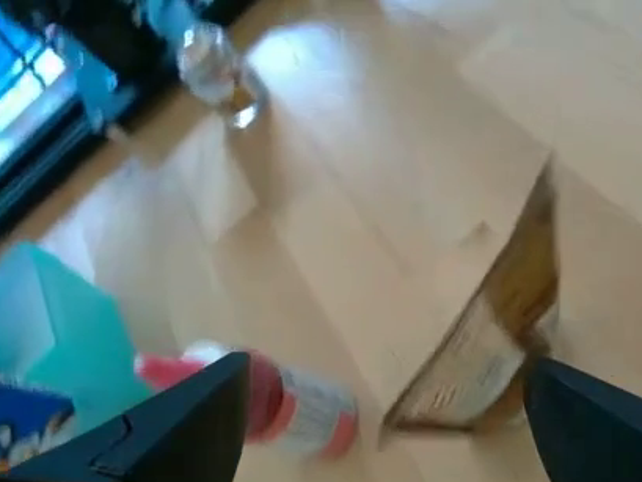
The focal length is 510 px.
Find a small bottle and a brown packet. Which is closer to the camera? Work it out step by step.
Small bottle: at (220, 79), depth ≈ 34.1 cm
Brown packet: at (462, 398), depth ≈ 16.4 cm
Comparison: 16.4 < 34.1
Closer: brown packet
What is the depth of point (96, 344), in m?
0.304
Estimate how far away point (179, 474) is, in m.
0.072
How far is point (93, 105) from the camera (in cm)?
43.5
